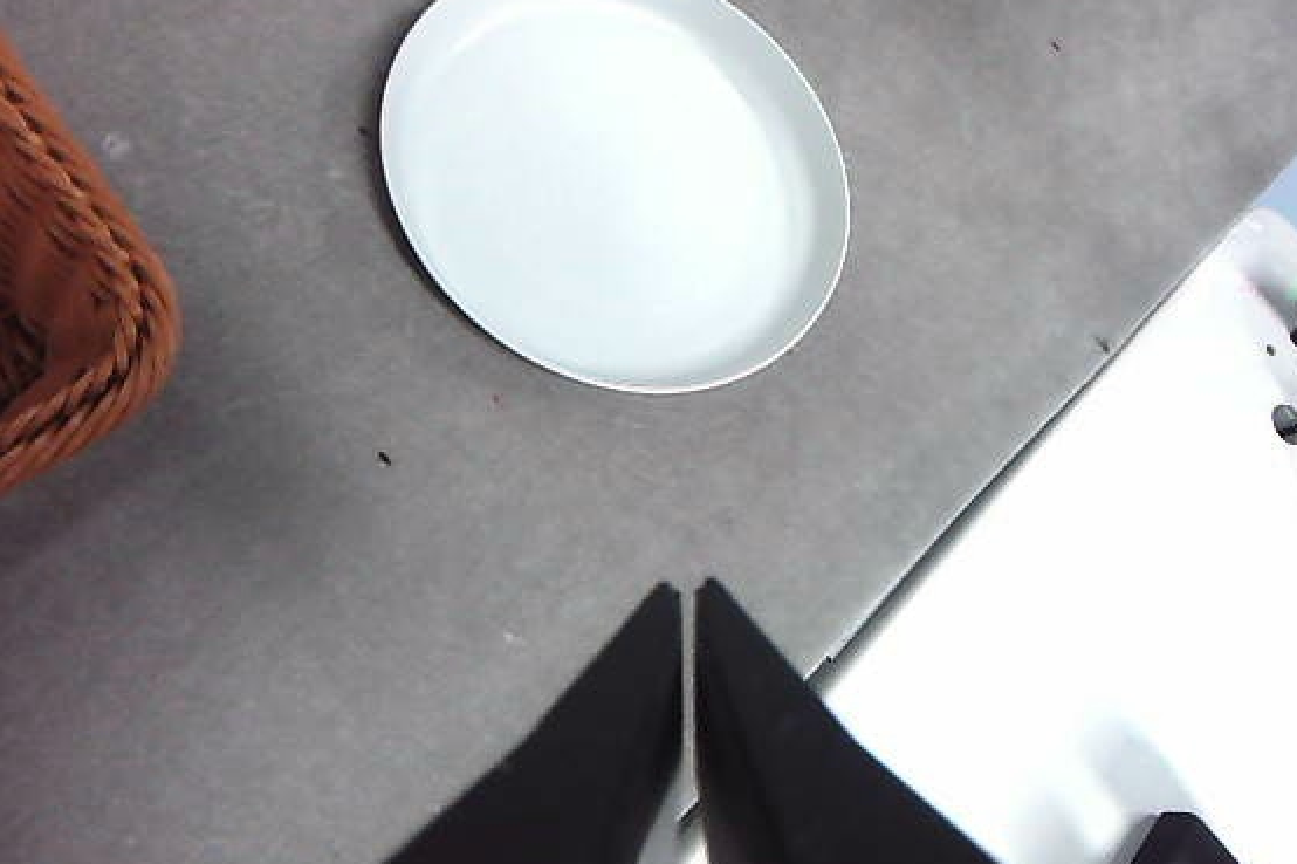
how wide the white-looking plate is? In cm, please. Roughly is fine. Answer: It's about 19 cm across.
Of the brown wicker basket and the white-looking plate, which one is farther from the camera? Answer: I think the white-looking plate.
